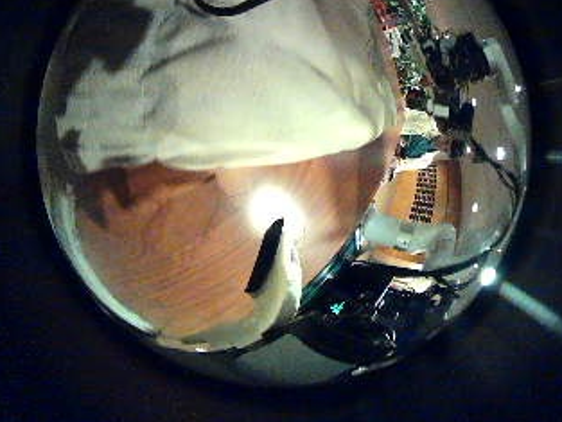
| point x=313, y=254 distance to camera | 17.6 cm |
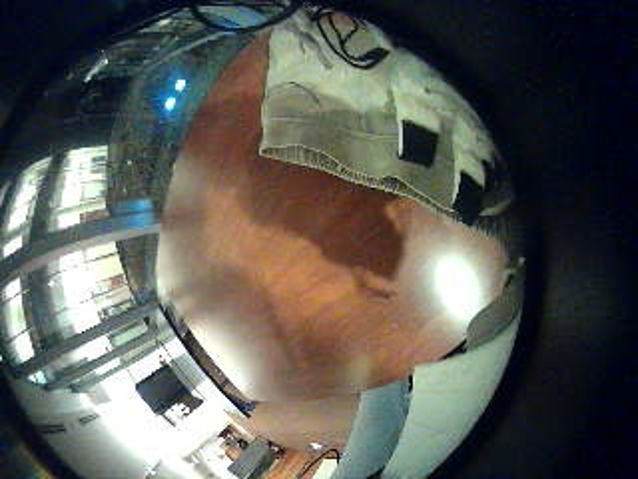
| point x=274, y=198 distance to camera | 18.7 cm |
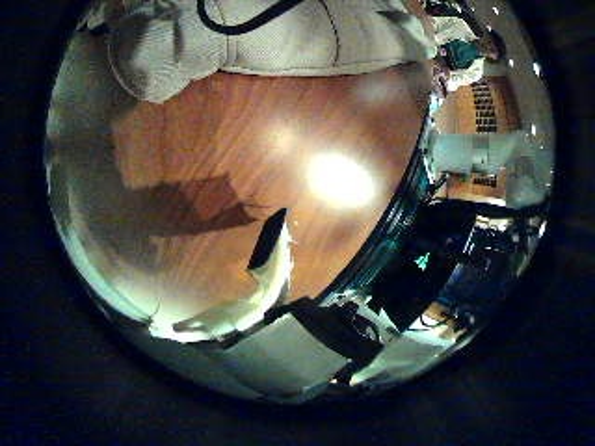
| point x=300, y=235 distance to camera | 8.8 cm |
